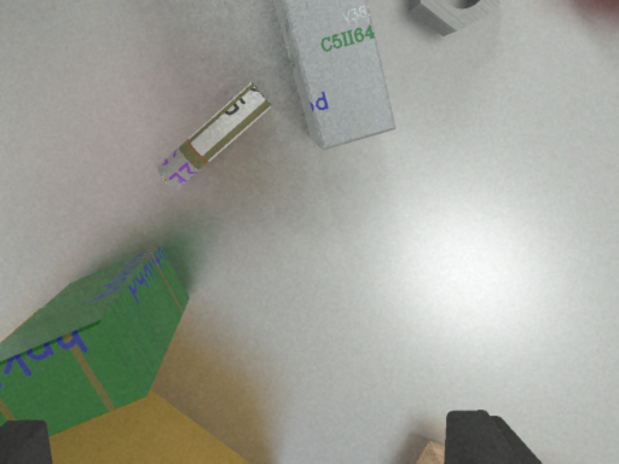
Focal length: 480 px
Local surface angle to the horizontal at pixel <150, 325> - 90 degrees
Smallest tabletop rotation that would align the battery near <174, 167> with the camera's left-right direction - 40 degrees
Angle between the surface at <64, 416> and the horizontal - 0 degrees
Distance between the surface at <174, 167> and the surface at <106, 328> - 64mm
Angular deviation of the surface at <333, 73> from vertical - 90 degrees
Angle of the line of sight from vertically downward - 15 degrees
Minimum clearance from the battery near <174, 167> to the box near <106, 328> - 24mm
